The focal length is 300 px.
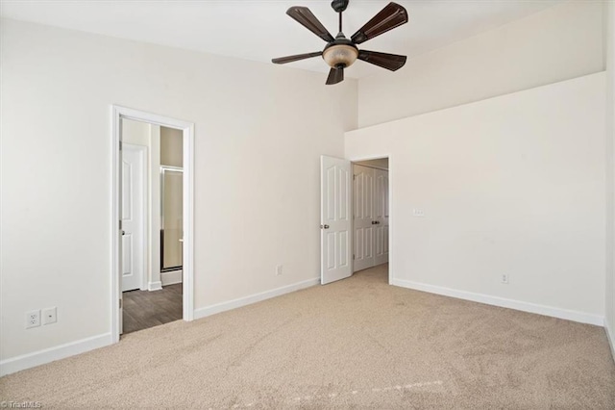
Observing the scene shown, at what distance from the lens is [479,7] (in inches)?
132

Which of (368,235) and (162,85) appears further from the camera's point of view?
(368,235)

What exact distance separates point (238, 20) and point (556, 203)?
384 centimetres

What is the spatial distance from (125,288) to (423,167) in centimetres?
466

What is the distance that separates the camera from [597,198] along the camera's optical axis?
3.08 metres

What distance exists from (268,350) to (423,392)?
1240 millimetres

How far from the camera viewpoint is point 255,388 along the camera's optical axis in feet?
6.73

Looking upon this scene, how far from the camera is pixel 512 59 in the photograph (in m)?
3.91

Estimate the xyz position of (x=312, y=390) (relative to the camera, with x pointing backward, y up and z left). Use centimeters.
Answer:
(-202, -124, -4)

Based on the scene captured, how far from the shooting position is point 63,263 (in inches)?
97.3

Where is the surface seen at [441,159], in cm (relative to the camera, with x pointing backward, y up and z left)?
(-416, 63, -185)

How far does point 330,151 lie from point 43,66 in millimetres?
3553

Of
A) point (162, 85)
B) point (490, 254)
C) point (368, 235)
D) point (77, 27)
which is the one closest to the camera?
point (77, 27)

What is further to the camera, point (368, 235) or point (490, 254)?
point (368, 235)

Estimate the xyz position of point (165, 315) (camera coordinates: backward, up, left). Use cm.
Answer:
(-349, -127, 164)

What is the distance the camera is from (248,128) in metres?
3.78

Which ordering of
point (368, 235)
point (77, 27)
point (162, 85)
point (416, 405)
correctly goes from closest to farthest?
point (416, 405) → point (77, 27) → point (162, 85) → point (368, 235)

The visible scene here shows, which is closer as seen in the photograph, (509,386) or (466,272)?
(509,386)

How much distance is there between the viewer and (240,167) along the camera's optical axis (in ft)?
12.1

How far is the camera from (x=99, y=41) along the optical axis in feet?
8.64

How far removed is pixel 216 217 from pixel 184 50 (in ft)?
5.95

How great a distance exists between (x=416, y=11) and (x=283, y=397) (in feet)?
12.6

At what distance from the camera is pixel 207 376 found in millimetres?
2186
